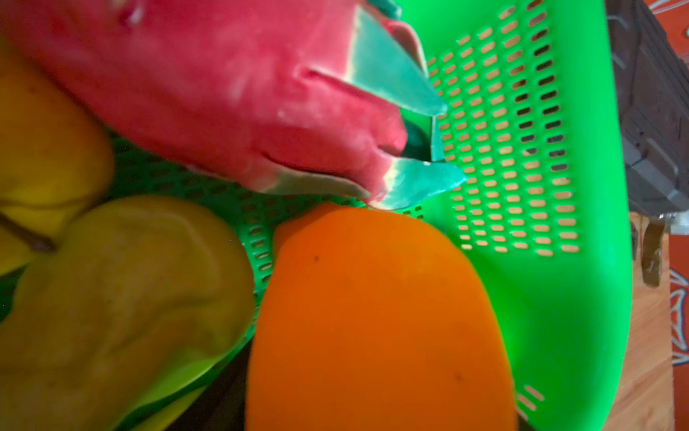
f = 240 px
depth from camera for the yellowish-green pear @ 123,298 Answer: Roughly 6.6 centimeters.
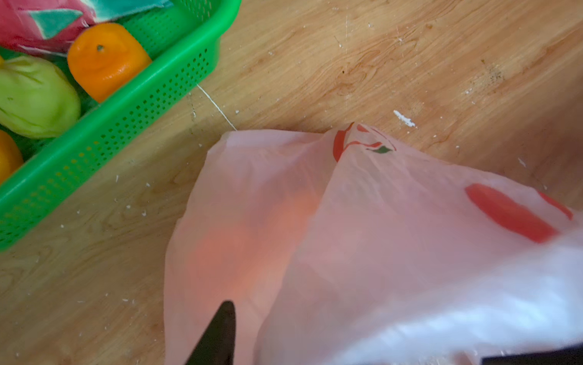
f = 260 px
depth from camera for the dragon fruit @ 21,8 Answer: Roughly 20.8 centimeters.
